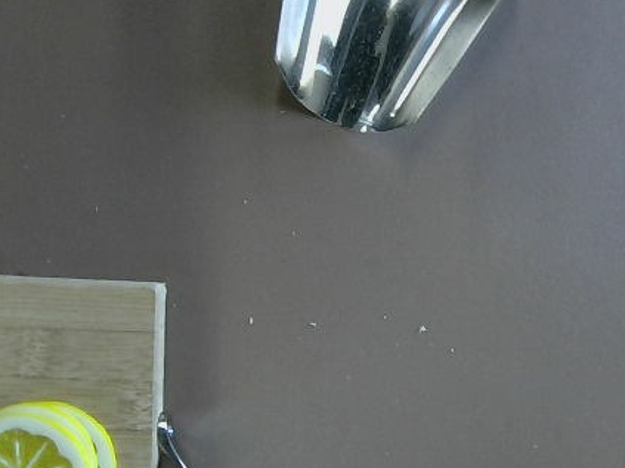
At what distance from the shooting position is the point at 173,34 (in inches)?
12.39

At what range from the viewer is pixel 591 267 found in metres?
0.319

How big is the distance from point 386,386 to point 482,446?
0.056 m

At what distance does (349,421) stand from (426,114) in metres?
0.149

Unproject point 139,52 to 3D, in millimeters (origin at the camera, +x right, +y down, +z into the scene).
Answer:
(-78, -82, 315)

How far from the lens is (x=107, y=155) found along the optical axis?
0.318 m

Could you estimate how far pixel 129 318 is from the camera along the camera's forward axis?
0.305 metres

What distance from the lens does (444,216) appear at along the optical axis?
319mm

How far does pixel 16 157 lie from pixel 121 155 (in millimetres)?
47

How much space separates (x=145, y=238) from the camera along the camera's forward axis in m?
0.319

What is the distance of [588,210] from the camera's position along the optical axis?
0.318 metres

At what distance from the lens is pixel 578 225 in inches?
12.54

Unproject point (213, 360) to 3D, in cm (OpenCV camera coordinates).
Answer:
(-4.6, 6.0, 32.2)

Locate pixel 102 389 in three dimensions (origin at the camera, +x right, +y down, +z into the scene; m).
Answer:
(-0.093, 0.069, 0.306)

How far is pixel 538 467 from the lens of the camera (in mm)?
324

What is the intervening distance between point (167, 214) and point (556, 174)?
0.598 ft

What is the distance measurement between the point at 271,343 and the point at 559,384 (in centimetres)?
14.0

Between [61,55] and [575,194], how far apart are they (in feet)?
0.803
